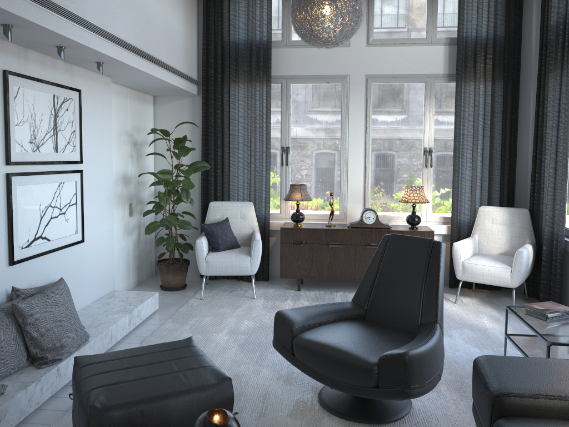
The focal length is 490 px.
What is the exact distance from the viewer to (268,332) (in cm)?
352

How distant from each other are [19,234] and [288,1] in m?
3.37

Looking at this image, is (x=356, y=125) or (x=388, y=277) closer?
(x=388, y=277)

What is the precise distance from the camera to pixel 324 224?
4.79 meters

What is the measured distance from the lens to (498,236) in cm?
452

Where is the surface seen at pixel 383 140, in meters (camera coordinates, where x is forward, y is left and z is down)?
(4.93, -0.99, -0.53)

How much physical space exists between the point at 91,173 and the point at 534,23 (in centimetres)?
420

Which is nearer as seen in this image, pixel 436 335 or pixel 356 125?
pixel 436 335

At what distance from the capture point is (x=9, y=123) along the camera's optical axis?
2731 millimetres

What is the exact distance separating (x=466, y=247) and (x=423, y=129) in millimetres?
1253

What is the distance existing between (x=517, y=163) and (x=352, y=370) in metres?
3.40

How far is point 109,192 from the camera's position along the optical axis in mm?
3971

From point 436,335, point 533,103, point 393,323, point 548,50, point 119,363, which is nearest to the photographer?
point 119,363

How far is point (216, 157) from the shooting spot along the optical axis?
4998mm

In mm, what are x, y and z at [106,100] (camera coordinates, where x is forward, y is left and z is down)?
(3908, 1409, -736)

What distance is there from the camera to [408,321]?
2637mm

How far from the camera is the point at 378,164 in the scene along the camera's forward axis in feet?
16.2

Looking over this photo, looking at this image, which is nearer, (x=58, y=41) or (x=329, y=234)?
(x=58, y=41)

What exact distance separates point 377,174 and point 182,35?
2.30 m

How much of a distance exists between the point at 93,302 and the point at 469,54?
3.93 m

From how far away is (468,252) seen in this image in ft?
14.3

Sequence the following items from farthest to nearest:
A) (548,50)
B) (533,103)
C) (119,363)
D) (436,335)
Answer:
(533,103)
(548,50)
(436,335)
(119,363)

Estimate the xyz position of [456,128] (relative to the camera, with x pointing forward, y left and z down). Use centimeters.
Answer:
(468, -164, -62)
